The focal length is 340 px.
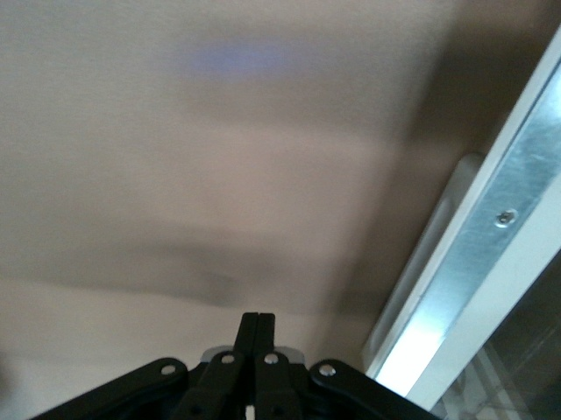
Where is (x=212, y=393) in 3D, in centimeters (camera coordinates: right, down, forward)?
(-1.8, 4.5, 8.3)

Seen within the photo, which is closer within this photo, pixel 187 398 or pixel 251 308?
pixel 187 398

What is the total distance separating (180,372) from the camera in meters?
0.103

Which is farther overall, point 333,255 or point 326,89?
point 333,255

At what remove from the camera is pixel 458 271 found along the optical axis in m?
0.127

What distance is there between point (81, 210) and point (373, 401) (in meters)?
0.142

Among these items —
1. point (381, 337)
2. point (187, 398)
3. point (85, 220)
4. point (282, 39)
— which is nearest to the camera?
point (187, 398)

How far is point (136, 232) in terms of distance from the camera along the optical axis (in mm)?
159

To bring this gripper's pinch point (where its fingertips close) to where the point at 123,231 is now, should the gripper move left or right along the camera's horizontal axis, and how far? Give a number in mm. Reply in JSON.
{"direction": "left", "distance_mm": 66}

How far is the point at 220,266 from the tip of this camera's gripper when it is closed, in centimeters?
3.7

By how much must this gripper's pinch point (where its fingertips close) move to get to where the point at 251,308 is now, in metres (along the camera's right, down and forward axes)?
(-0.009, 0.001, 0.030)

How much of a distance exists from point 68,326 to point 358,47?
209mm

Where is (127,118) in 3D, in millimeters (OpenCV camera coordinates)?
(-61, -36, 131)

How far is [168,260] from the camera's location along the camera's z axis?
0.167m

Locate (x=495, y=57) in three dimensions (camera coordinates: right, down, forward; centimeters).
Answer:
(7.6, -5.5, 12.0)

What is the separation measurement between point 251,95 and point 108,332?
0.161 m

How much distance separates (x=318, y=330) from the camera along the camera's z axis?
0.195 metres

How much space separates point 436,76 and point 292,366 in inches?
4.50

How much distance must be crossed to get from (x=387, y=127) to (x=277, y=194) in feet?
0.175

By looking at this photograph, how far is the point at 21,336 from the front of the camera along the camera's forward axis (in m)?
0.197

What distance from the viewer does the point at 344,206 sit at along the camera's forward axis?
152mm

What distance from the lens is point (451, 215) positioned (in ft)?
0.462

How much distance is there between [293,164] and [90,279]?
122mm

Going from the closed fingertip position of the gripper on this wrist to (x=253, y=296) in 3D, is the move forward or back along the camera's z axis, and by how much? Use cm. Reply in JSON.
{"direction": "forward", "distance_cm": 2.6}

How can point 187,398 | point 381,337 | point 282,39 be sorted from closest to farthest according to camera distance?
point 187,398 → point 282,39 → point 381,337

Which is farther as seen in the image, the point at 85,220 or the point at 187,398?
the point at 85,220

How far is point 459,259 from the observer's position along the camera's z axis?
124 mm
